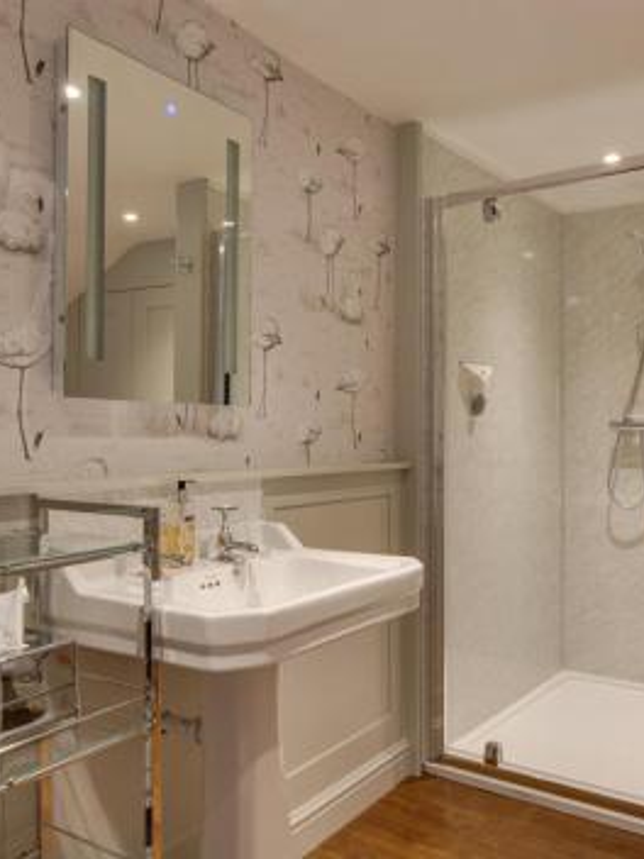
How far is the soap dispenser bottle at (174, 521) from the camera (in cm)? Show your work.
Opposite edges: (178, 479), (174, 564)
Actual size ≈ 20.2 cm
Size in the image = √((178 - 174)² + (564 - 479)²) = 85 px
Focal length ≈ 770 px
Distance = focal length × actual size / size in the image = 770 × 20.2 / 85 = 183.0 cm
